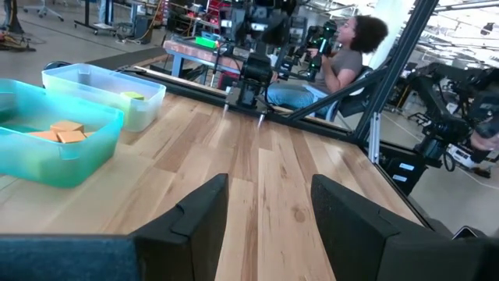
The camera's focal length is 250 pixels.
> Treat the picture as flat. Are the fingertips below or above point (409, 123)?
below
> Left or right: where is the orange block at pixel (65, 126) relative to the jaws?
left
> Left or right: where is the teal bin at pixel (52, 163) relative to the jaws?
left
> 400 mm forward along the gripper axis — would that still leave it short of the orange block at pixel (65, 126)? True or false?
false
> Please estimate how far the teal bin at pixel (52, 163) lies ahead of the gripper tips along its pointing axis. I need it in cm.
15.9
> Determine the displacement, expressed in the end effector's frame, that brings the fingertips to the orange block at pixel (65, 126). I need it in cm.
left by 28.1, then down by 4.6, then forward by 25.2
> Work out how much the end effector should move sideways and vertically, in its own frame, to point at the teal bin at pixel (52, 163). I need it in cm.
left by 23.4, then down by 6.3
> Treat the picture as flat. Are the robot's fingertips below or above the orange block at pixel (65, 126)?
below
